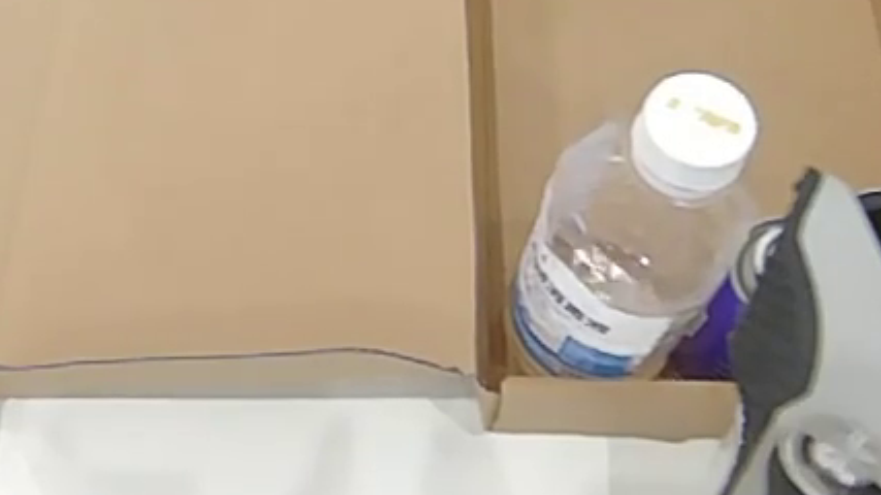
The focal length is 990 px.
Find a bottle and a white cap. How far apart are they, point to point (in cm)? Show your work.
Bottle: at (642, 221), depth ≈ 28.8 cm
White cap: at (698, 122), depth ≈ 26.3 cm
Gap across the image ≈ 2.9 cm
Depth gap = 28.8 − 26.3 = 2.5 cm
Total distance = √(gap across the image² + depth gap²) = √(2.9² + 2.5²) = 3.8 cm
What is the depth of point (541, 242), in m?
0.331
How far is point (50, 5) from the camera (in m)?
0.504
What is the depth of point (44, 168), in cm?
45.5
